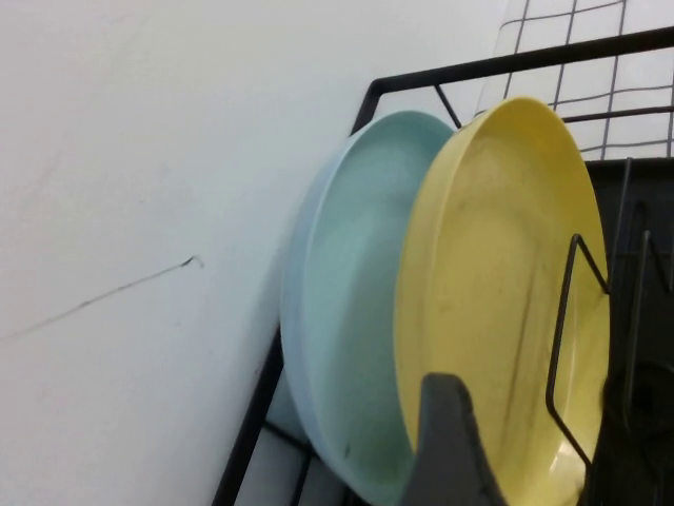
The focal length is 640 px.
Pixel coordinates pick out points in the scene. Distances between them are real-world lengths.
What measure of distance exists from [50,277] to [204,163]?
8.5 centimetres

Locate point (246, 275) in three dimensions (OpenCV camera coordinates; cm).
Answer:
(-4.2, 0.8, 29.3)

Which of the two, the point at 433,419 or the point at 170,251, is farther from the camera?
the point at 170,251

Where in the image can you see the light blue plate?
(347,316)

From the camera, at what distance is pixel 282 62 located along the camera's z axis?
32.2 centimetres

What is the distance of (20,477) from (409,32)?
0.350 metres

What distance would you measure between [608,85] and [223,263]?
0.367 metres

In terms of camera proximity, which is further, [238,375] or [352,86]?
[352,86]

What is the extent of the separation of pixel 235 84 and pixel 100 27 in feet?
0.225

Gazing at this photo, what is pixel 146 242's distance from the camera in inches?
9.81

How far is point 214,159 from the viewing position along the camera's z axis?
0.280 meters

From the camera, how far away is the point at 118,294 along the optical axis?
23.7 centimetres

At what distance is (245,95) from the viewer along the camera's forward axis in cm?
29.9

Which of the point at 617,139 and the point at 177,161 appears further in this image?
the point at 617,139

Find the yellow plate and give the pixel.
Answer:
[507, 286]

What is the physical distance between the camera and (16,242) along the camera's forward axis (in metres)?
0.208

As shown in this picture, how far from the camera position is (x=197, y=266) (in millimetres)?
269

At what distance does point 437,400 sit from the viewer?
101 millimetres

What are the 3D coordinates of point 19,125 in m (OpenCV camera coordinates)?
(-0.105, -0.044, 0.212)
